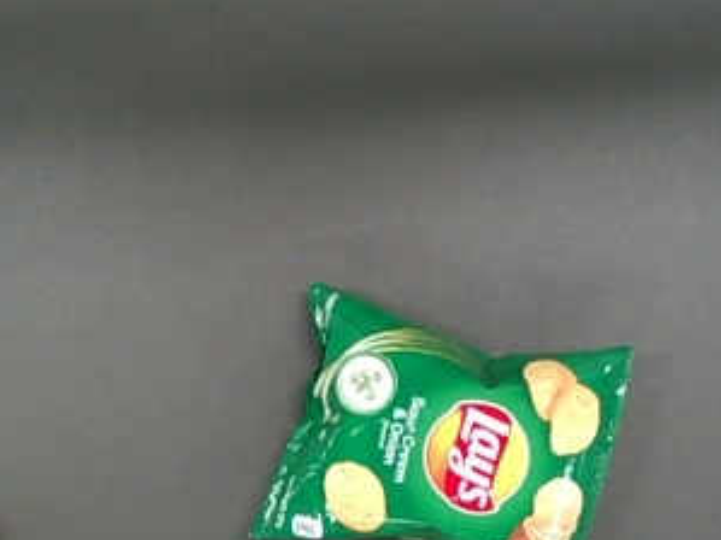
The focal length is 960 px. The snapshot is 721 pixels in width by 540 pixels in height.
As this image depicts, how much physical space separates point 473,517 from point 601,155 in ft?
0.77

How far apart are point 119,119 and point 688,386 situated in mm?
394

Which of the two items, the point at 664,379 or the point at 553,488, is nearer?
the point at 553,488

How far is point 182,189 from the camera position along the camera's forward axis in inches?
24.28

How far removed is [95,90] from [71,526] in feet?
0.92

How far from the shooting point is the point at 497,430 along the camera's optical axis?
0.54 m

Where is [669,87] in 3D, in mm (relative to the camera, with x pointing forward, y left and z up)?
(588, -188, 111)

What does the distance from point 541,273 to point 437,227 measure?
2.77 inches

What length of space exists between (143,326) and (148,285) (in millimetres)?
26

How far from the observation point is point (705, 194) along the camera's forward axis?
1.920 feet

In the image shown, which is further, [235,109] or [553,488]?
[235,109]

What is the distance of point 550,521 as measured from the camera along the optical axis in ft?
1.75

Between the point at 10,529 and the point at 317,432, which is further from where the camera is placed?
the point at 10,529

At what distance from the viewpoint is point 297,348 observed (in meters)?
0.61

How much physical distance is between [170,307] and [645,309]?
29.9 centimetres

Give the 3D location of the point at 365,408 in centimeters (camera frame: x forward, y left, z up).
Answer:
(55.0, -0.3, -8.0)

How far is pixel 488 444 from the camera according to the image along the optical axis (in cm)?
53.4

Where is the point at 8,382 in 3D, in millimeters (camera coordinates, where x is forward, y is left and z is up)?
(627, 228, -73)

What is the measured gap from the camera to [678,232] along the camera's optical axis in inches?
23.03

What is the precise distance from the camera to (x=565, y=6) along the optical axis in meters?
0.60

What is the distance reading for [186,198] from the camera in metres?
0.62
